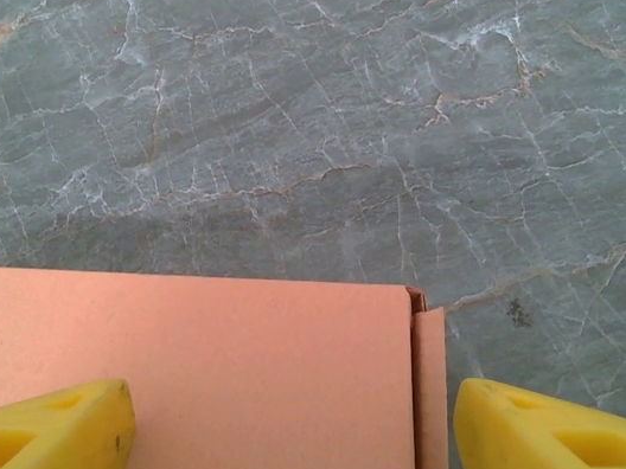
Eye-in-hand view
Query: What depth would a depth sensor at the camera report for point (62, 385)?
Result: It's 10 cm away.
Query: distance camera point (591, 241)
Result: Approximately 15 cm.
Query: How far away from the viewer does point (342, 408) sit?
Result: Depth: 10 cm.
Query: Would you say point (279, 246) sits under 10 cm away from the camera?
Result: No
